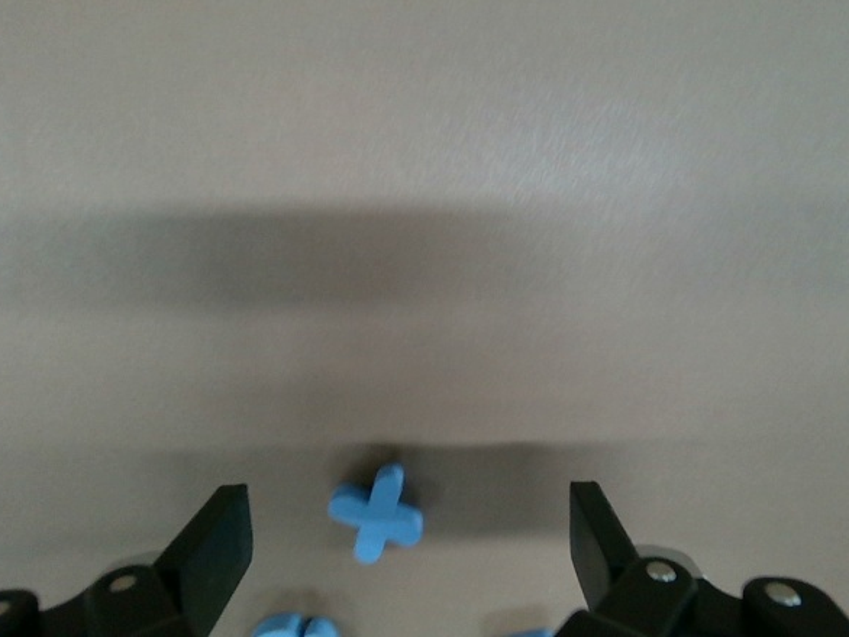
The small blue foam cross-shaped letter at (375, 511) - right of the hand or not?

No

